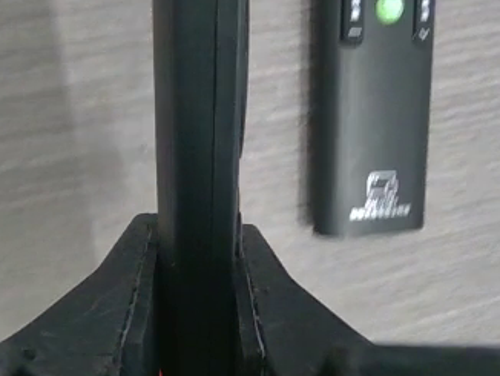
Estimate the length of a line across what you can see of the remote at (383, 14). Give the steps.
True size ≈ 3.8 cm
Edges: (314, 12), (435, 17)
Apparent size = √((435 - 314)² + (17 - 12)²) = 121 px
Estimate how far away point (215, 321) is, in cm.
9.6
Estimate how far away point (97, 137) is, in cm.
19.2
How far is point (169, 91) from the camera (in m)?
0.087
